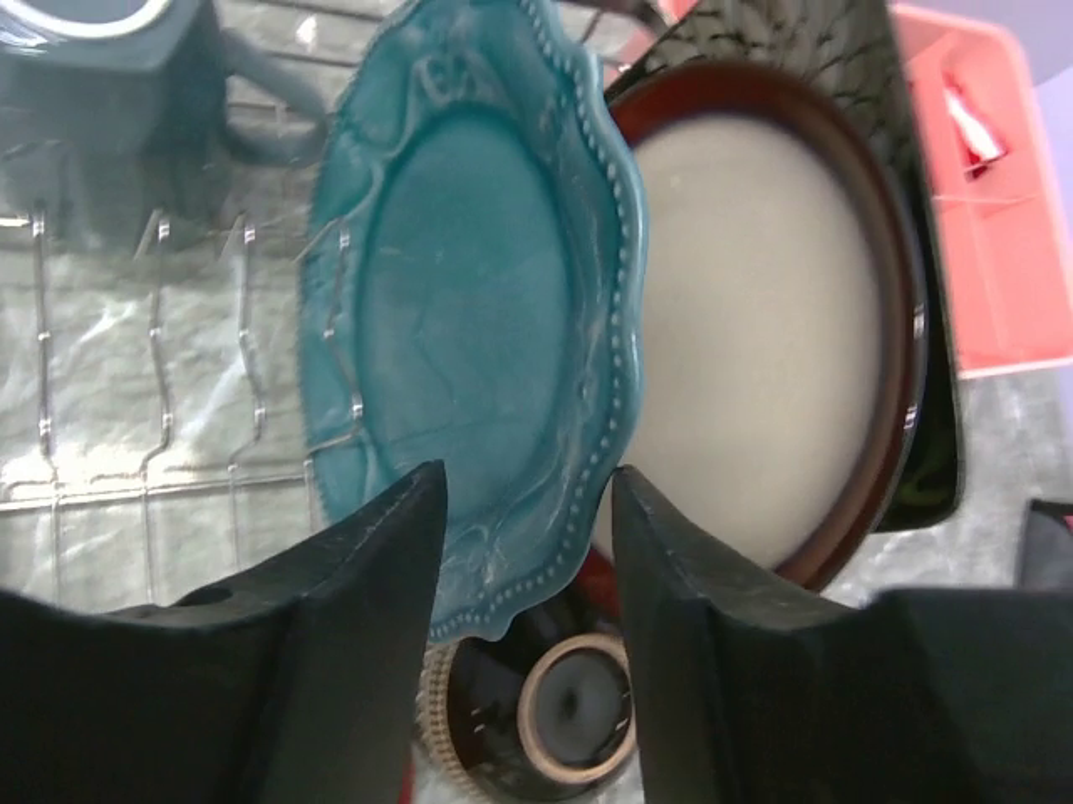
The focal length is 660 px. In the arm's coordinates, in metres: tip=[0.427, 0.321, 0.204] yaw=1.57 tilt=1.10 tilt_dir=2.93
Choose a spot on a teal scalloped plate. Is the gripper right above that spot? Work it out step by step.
Teal scalloped plate: pixel (468, 319)
Spot straight below the gripper: (465, 490)
Offset right in the image ≈ 0.000 m
Offset up in the image ≈ 0.054 m
Image right, in the arm's axes = (cos(yaw), sin(yaw)) = (cos(1.57), sin(1.57)) = (0.001, 1.000)
Image up, in the arm's axes = (-sin(yaw), cos(yaw)) = (-1.000, 0.001)
Move = offset right * image right + offset up * image up = 0.000 * (0.001, 1.000) + 0.054 * (-1.000, 0.001) = (-0.054, 0.000) m
Goal = tip + move = (0.427, 0.321) + (-0.054, 0.000) = (0.373, 0.321) m
Distance to move = sqrt((-0.054)^2 + 0.000^2) = 0.054 m
Lined up (within 0.02 m)? 0.054 >= 0.02, so no
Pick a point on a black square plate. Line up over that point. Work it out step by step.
Black square plate: pixel (931, 419)
Spot straight below the gripper: (465, 490)
Offset right in the image ≈ 0.108 m
Offset up in the image ≈ 0.018 m
Image right, in the arm's axes = (cos(yaw), sin(yaw)) = (cos(1.57), sin(1.57)) = (0.001, 1.000)
Image up, in the arm's axes = (-sin(yaw), cos(yaw)) = (-1.000, 0.001)
Move = offset right * image right + offset up * image up = 0.108 * (0.001, 1.000) + 0.018 * (-1.000, 0.001) = (-0.018, 0.108) m
Goal = tip + move = (0.427, 0.321) + (-0.018, 0.108) = (0.409, 0.429) m
Distance to move = sqrt((-0.018)^2 + 0.108^2) = 0.109 m
Lined up to begin with (within 0.02 m)? 0.109 >= 0.02, so no
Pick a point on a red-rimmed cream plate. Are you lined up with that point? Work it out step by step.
Red-rimmed cream plate: pixel (772, 335)
Spot straight below the gripper: (465, 490)
Offset right in the image ≈ 0.088 m
Offset up in the image ≈ 0.048 m
Image right, in the arm's axes = (cos(yaw), sin(yaw)) = (cos(1.57), sin(1.57)) = (0.001, 1.000)
Image up, in the arm's axes = (-sin(yaw), cos(yaw)) = (-1.000, 0.001)
Move = offset right * image right + offset up * image up = 0.088 * (0.001, 1.000) + 0.048 * (-1.000, 0.001) = (-0.048, 0.088) m
Goal = tip + move = (0.427, 0.321) + (-0.048, 0.088) = (0.379, 0.409) m
Distance to move = sqrt((-0.048)^2 + 0.088^2) = 0.100 m
Lined up (within 0.02 m)? 0.100 >= 0.02, so no
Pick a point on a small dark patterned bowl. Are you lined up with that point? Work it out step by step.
Small dark patterned bowl: pixel (564, 719)
Spot straight below the gripper: (465, 490)
Offset right in the image ≈ 0.053 m
Offset up in the image ≈ -0.082 m
Image right, in the arm's axes = (cos(yaw), sin(yaw)) = (cos(1.57), sin(1.57)) = (0.001, 1.000)
Image up, in the arm's axes = (-sin(yaw), cos(yaw)) = (-1.000, 0.001)
Move = offset right * image right + offset up * image up = 0.053 * (0.001, 1.000) + (-0.082) * (-1.000, 0.001) = (0.082, 0.053) m
Goal = tip + move = (0.427, 0.321) + (0.082, 0.053) = (0.509, 0.374) m
Distance to move = sqrt(0.082^2 + 0.053^2) = 0.098 m
Lined up (within 0.02 m)? 0.098 >= 0.02, so no
